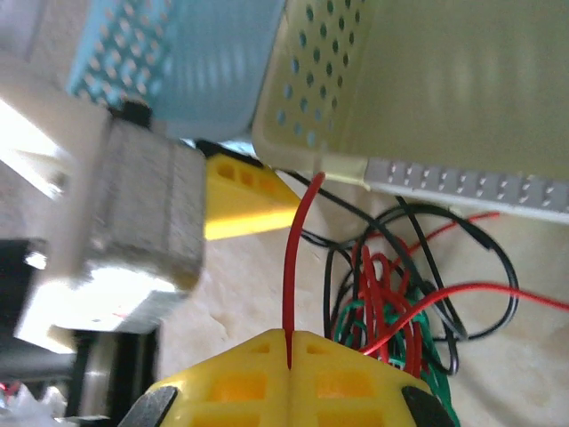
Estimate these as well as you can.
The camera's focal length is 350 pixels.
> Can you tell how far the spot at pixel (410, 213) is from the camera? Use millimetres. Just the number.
211
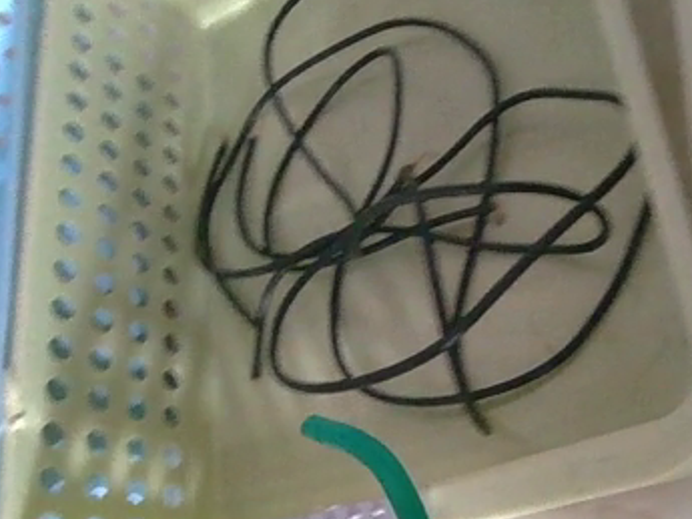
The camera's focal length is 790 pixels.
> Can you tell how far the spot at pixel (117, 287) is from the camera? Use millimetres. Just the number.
303
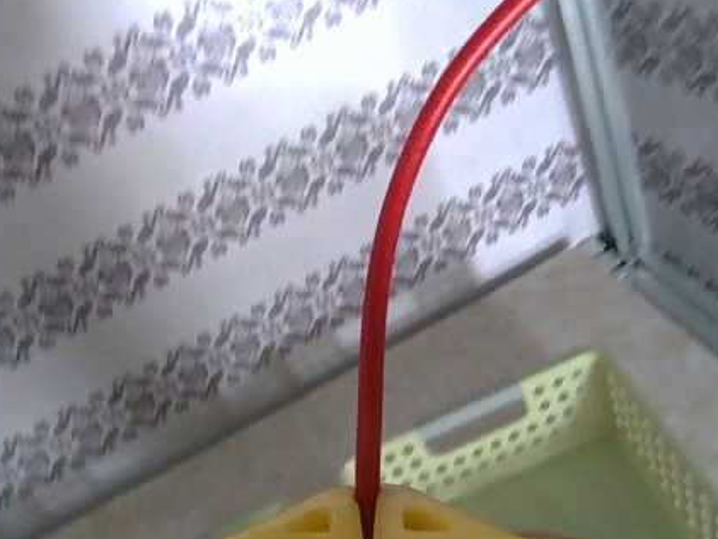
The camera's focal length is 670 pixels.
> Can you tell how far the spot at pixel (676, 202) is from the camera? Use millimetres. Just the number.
606
